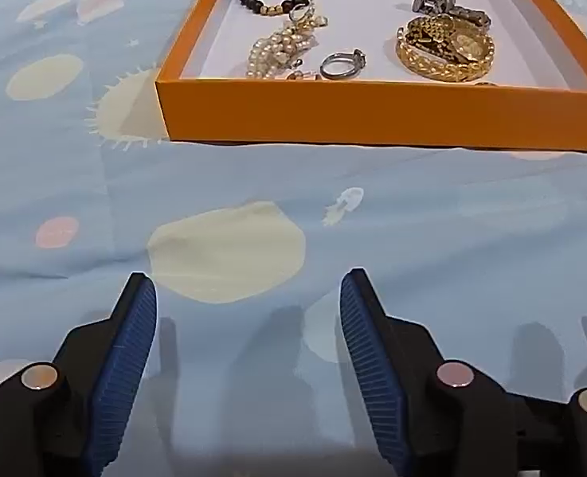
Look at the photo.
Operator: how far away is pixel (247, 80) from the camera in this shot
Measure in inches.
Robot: 7.2 in
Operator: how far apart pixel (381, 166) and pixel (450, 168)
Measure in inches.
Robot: 1.1 in
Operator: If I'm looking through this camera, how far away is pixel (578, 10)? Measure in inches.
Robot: 11.3 in
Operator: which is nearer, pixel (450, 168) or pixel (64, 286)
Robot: pixel (64, 286)
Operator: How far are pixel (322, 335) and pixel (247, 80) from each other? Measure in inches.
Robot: 4.0 in
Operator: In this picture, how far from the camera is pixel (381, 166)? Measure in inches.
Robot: 7.6 in
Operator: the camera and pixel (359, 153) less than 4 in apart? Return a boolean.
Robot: false
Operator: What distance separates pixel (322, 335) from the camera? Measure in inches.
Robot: 5.9 in
